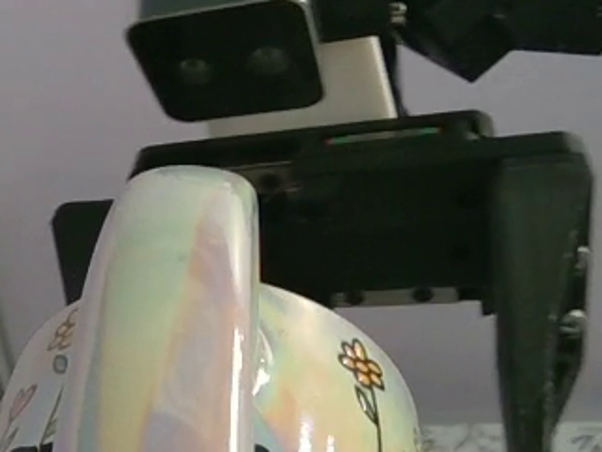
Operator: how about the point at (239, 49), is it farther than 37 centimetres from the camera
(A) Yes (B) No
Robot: (B) No
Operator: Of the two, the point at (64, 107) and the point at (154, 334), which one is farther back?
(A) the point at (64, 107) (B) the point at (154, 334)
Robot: (A) the point at (64, 107)
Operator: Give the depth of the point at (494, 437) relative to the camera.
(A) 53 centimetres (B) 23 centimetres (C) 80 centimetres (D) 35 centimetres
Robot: (C) 80 centimetres
